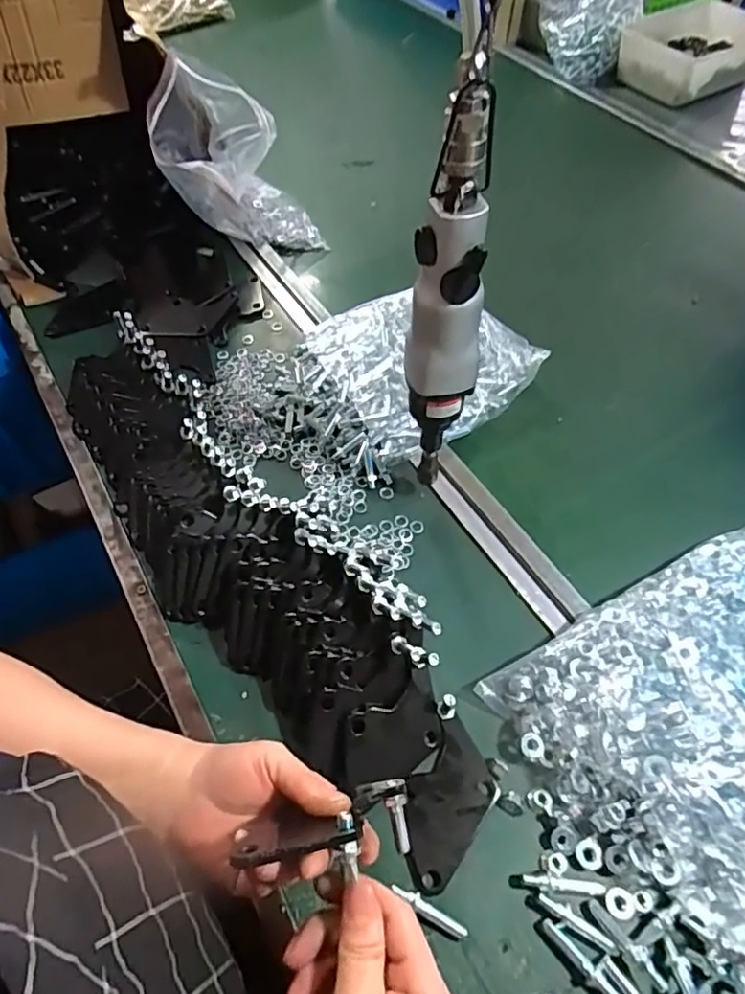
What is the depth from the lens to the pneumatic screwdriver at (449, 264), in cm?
40.7
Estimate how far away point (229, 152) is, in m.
0.638
